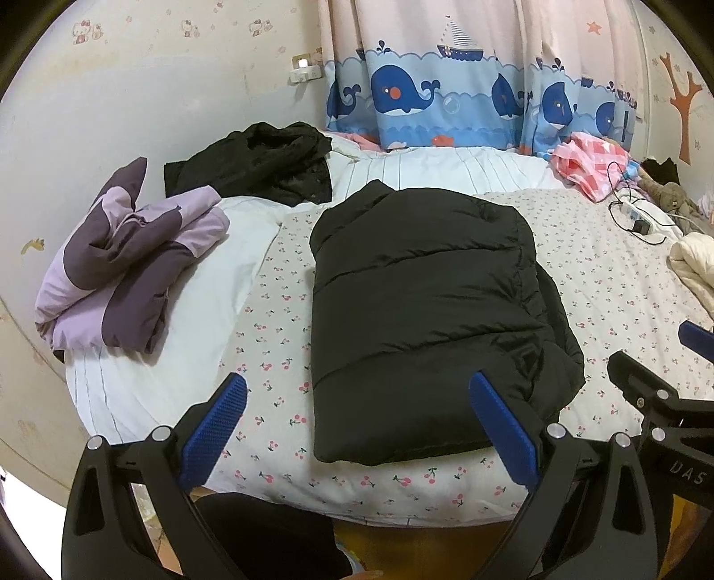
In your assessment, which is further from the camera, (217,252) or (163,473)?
(217,252)

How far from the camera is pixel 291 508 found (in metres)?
0.27

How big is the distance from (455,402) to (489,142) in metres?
1.23

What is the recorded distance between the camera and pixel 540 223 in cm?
56.7

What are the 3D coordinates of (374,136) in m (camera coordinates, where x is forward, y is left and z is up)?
(1.066, -0.072, 0.721)

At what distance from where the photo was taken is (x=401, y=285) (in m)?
0.24

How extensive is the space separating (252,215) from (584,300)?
2.355 feet

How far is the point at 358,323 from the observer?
23.6 cm

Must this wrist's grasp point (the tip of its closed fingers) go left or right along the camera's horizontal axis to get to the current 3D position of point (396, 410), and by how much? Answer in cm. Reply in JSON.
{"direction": "right", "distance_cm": 2.7}

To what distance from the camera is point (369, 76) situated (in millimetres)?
844

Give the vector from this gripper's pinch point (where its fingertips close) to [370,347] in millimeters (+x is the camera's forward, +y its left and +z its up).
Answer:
(86, -10, -4)

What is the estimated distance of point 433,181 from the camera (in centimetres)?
81.5

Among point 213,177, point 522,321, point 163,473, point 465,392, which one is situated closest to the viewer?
point 163,473

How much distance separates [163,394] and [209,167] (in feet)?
2.21

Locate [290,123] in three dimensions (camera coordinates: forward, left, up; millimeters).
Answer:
(1145, 339, 878)

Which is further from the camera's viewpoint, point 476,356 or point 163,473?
point 476,356

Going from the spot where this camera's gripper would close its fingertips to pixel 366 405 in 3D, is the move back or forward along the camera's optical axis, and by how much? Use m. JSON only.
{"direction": "forward", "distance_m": 0.064}

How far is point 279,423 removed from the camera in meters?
0.28

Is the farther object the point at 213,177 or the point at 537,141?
the point at 537,141

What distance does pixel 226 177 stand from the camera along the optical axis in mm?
658

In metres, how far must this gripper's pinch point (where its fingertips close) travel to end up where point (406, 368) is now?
0.08

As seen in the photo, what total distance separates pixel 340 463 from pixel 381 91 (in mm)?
1209

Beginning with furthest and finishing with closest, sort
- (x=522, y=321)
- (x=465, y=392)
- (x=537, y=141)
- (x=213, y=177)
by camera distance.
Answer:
(x=537, y=141) → (x=213, y=177) → (x=522, y=321) → (x=465, y=392)

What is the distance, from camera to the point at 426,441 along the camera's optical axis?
0.579 ft

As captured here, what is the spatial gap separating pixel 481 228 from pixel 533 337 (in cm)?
14.0

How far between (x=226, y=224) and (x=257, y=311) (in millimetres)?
184

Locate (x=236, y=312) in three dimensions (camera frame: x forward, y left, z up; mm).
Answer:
(419, 199, -22)
